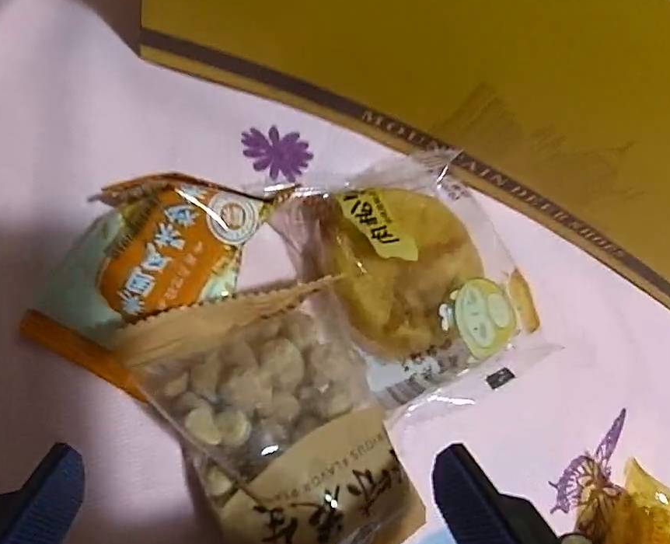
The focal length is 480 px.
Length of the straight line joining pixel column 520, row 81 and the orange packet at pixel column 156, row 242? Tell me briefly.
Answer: ~122 millimeters
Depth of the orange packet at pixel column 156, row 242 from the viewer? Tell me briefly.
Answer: 119 millimeters.
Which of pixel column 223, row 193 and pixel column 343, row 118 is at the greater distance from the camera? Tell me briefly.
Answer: Looks like pixel column 343, row 118.
